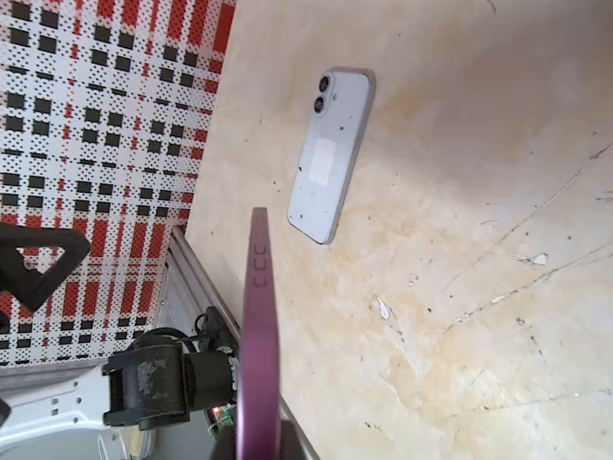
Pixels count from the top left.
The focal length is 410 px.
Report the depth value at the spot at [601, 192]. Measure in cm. 23 cm
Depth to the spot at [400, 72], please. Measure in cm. 33 cm
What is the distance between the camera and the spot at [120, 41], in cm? 55 cm
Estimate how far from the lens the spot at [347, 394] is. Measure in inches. 14 in
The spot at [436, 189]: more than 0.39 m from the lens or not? no
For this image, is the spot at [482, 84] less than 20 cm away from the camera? no
